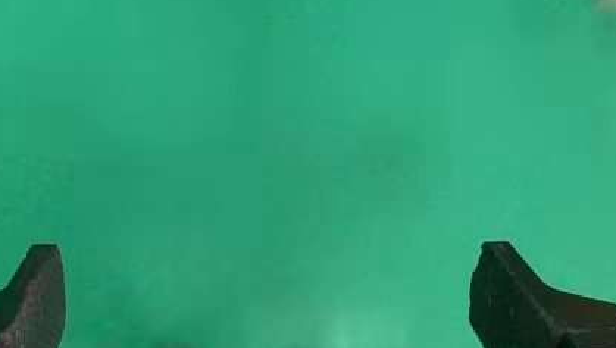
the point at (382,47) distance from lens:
29 cm
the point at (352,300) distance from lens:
28 cm
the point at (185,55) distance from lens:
26 cm
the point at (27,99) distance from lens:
24 cm
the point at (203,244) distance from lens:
26 cm
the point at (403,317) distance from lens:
29 cm
